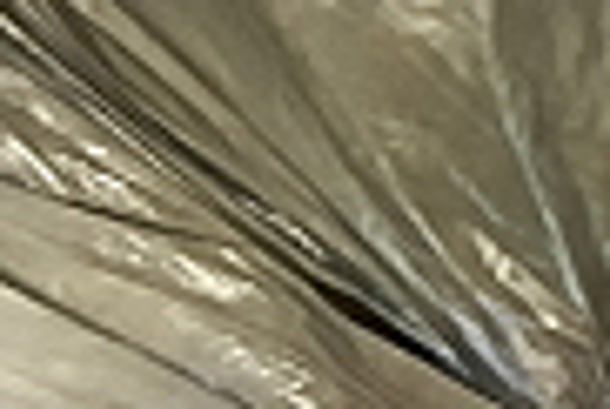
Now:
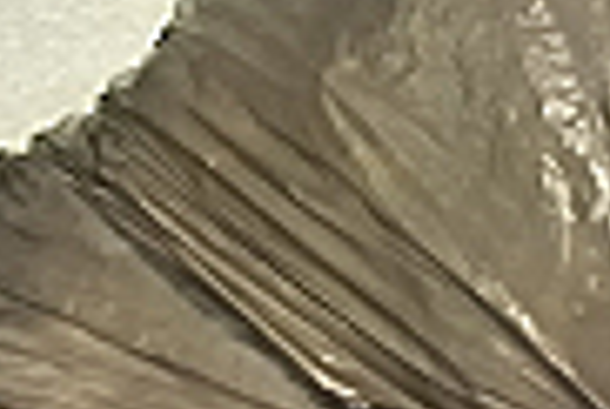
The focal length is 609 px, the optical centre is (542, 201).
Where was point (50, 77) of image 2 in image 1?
out of view
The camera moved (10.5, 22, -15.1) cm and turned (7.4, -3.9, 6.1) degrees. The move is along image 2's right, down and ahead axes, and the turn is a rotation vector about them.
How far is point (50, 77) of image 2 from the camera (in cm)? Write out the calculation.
Same point in image 1: out of view, so can't triangulate
Depth by eye ≈ 60.6 cm
